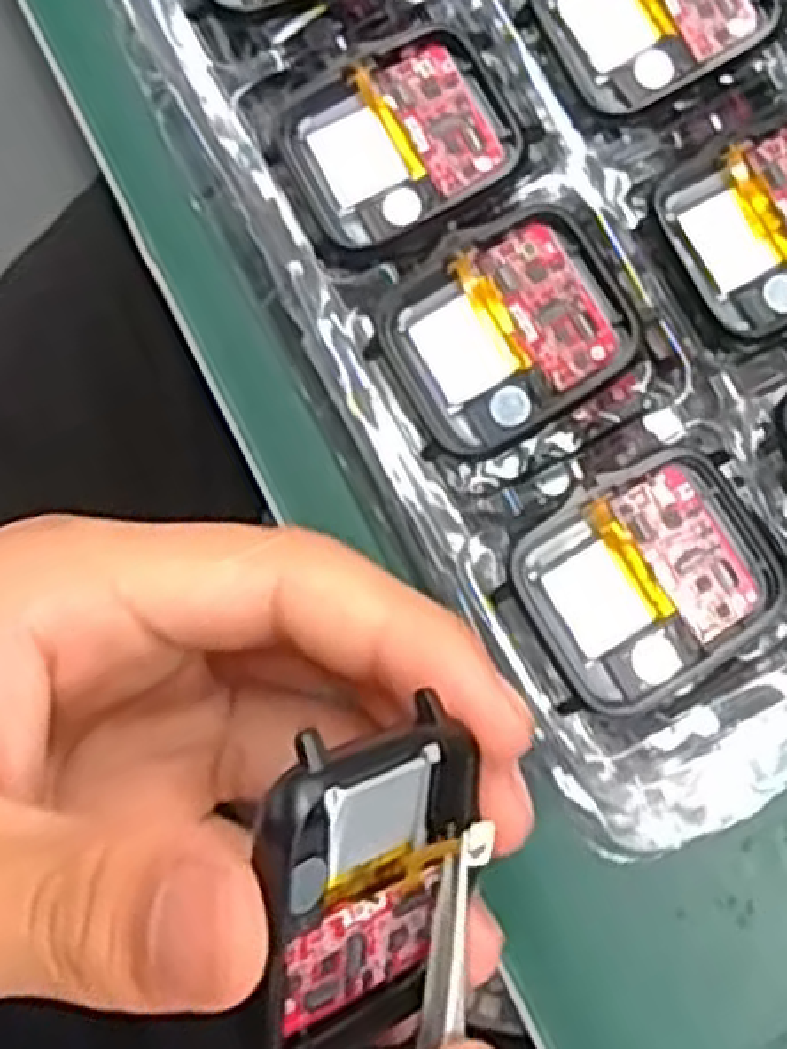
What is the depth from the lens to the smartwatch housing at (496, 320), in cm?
22.5
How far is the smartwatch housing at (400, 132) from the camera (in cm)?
23.8
